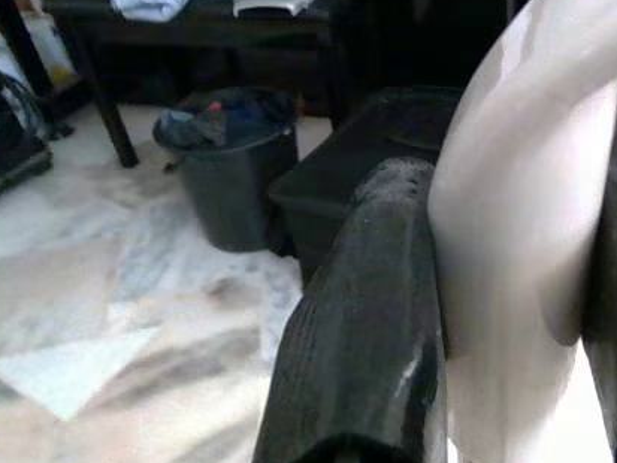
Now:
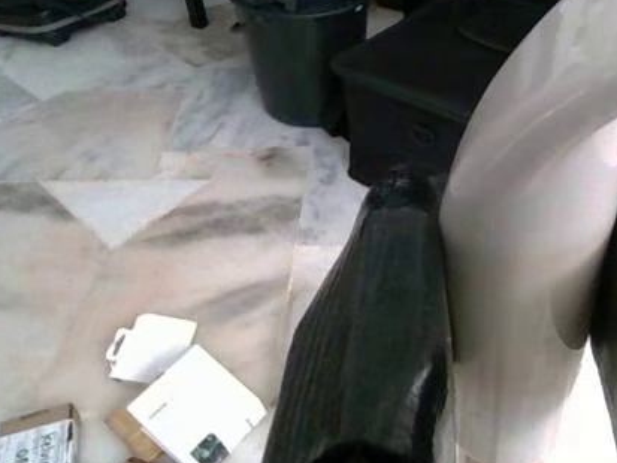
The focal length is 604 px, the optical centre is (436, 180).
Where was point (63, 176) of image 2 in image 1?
[3, 352]
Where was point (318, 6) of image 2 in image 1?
[248, 136]
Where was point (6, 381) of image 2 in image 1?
out of view
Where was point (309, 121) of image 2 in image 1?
[255, 245]
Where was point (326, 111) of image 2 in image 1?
[270, 233]
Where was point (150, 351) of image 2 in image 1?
out of view
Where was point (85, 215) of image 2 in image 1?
[33, 390]
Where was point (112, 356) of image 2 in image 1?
out of view
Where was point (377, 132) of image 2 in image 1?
[324, 250]
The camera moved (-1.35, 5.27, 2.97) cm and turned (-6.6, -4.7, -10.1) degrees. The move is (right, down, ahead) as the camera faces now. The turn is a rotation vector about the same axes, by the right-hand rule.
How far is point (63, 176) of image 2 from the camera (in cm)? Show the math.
Match in image 1: (3, 352)
Lens distortion: small
Without the rotation = (3, 352) rotated by (6.6, 4.7, 10.1) degrees = (65, 204)
Parallax in y = 204 - 176 = 28 px
Pixels from centre = 204 - 180 = 24 px
Depth = (focal length * move down - pixels from centre * move ahead) / parallax = (604 * 5.27 - 24 * 2.97) / 28 = (3183.08 - 71.28) / 28 = 3111.8 / 28 = 111.1 cm
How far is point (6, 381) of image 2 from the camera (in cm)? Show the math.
Match in image 1: out of view, so can't triangulate
Estimated depth: about 81.7 cm
